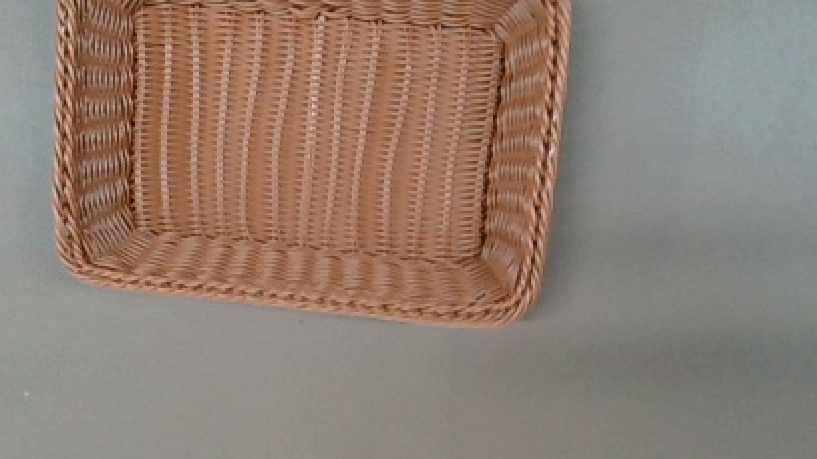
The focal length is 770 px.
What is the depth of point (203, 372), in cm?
61.3
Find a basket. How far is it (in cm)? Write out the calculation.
Position in the image: (315, 126)
Edge pixels: (56, 103), (555, 148)
Apparent size = sqrt((555 - 56)**2 + (148 - 103)**2) = 501 px
Actual size ~ 34.4 cm
Depth = focal length * actual size / apparent size = 770 * 34.4 / 501 = 52.9 cm
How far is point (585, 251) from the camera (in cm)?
58.3
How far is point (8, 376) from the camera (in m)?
0.621
